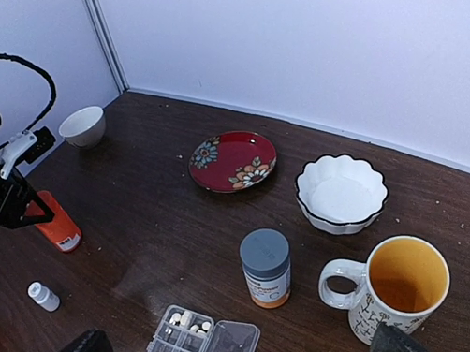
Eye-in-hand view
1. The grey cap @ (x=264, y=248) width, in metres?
Approximately 0.050 metres.
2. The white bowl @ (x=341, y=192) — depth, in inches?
19.1 inches.
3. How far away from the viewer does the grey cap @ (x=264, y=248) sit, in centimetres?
32.3 centimetres from the camera.
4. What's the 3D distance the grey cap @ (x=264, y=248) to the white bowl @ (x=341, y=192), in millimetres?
218 millimetres or so.
